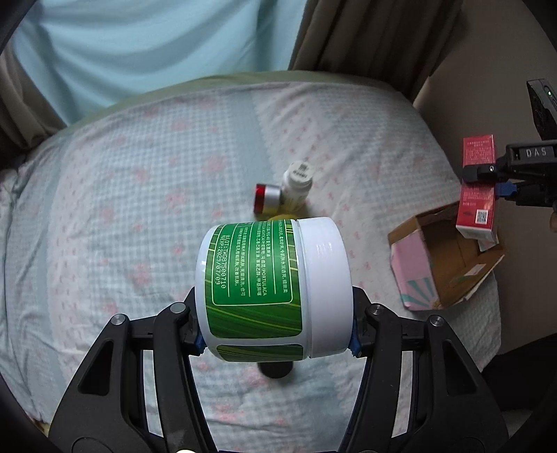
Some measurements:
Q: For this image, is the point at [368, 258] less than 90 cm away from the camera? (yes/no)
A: yes
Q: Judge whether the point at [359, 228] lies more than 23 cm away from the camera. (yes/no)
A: yes
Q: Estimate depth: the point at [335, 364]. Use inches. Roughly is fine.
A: Depth: 12 in.
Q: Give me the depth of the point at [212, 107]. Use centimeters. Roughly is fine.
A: Looks like 49 cm.
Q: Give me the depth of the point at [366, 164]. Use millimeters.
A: Maybe 463 mm.
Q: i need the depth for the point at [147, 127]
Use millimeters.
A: That's 446 mm.
